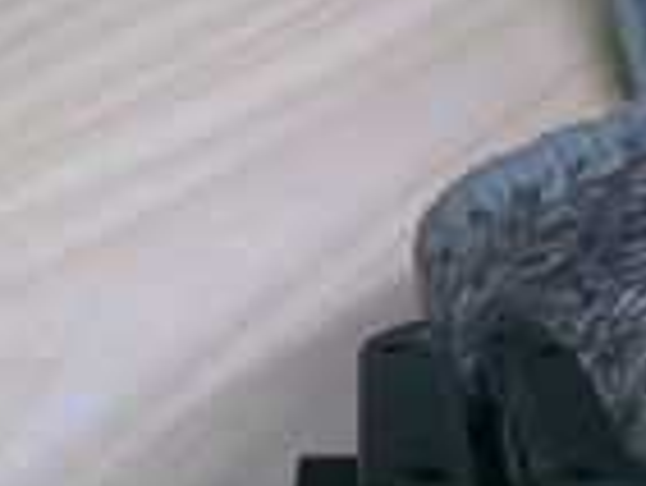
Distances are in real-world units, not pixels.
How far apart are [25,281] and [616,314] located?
91 mm

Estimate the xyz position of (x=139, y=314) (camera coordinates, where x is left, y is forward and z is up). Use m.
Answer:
(0.029, 0.158, -0.011)

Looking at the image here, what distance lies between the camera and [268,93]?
0.186 metres

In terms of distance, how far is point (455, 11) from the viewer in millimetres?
202

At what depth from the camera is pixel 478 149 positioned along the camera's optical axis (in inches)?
7.21

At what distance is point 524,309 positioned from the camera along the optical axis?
116mm

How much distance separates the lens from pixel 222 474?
5.67 inches

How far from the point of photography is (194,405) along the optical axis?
0.150 m

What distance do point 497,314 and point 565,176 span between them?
0.017m

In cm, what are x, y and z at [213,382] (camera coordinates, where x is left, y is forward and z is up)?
(1.7, 15.2, -2.2)

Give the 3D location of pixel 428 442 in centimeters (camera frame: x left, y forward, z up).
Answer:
(-0.9, 8.3, -1.7)

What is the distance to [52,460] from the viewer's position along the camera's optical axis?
0.143m

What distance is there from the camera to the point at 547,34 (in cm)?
20.1

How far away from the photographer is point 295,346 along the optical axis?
15.7 cm

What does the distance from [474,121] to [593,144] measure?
7.9cm

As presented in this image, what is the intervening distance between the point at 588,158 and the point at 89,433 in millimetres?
83

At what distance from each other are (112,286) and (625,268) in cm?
8.1

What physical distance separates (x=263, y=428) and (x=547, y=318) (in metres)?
0.050
